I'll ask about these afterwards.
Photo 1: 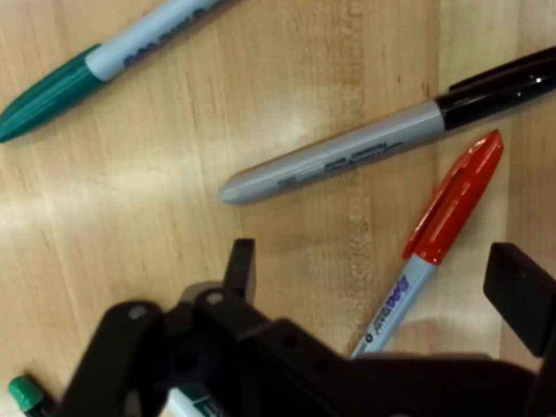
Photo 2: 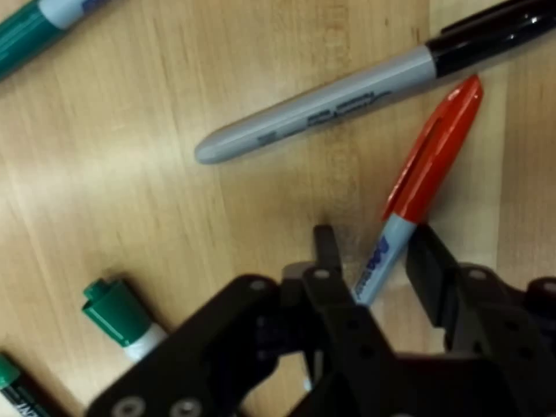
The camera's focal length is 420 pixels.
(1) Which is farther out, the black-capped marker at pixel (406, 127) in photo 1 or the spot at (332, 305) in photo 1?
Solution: spot at (332, 305) in photo 1
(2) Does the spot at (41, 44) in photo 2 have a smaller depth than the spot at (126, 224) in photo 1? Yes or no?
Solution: yes
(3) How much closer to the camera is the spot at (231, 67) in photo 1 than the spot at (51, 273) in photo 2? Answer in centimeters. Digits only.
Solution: 2.8
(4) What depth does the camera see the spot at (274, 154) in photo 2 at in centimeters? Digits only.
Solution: 15.6
